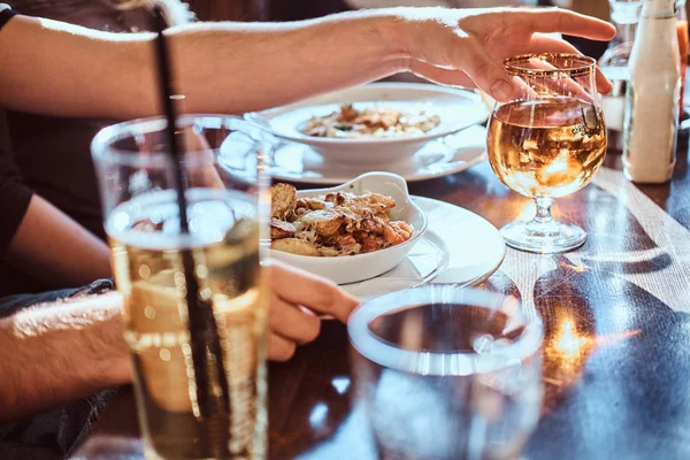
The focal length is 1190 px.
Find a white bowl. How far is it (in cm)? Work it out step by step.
Location: (369, 97)
Opposite edges: (245, 117), (487, 110)
Size in pixels = sqrt((487 - 245)^2 + (117 - 110)^2) = 242 px
Actual size: about 22.6 cm
Depth = focal length * actual size / size in pixels = 1190 * 22.6 / 242 = 111.1 cm
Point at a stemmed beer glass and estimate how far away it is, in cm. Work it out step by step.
Location: (546, 144)
Opposite edges: (539, 252), (556, 54)
Size in pixels = sqrt((556 - 539)^2 + (252 - 54)^2) = 199 px
Actual size: about 13.8 cm
Depth = focal length * actual size / size in pixels = 1190 * 13.8 / 199 = 82.5 cm
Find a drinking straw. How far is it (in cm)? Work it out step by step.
Location: (191, 284)
Opposite edges: (156, 5), (219, 446)
Size in pixels = sqrt((219 - 156)^2 + (446 - 5)^2) = 445 px
Actual size: about 22.0 cm
Depth = focal length * actual size / size in pixels = 1190 * 22.0 / 445 = 58.8 cm
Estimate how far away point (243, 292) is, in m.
0.585
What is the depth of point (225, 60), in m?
1.061
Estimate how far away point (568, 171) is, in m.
0.829
